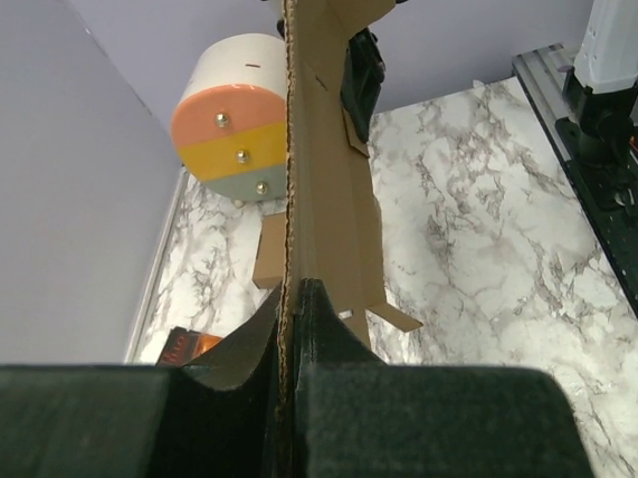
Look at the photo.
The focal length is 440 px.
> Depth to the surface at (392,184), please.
76.0 cm
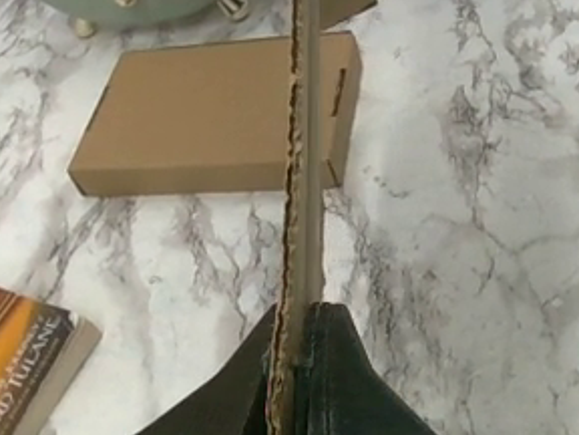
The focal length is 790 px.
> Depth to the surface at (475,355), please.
44.7 cm
